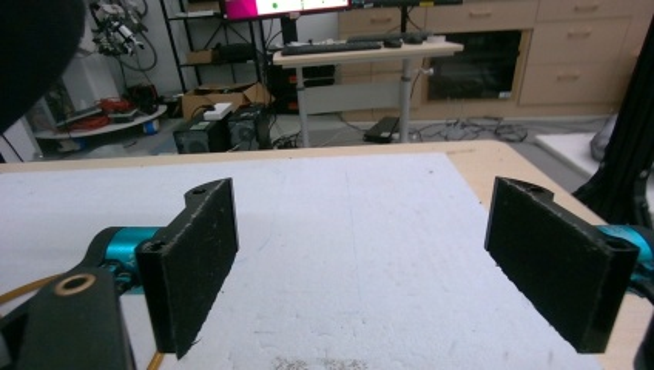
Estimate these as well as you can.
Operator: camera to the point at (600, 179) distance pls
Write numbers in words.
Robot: One thousand seventeen millimetres.
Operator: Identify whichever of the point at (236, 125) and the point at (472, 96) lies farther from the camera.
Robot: The point at (472, 96).
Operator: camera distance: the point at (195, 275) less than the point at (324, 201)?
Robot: Yep.
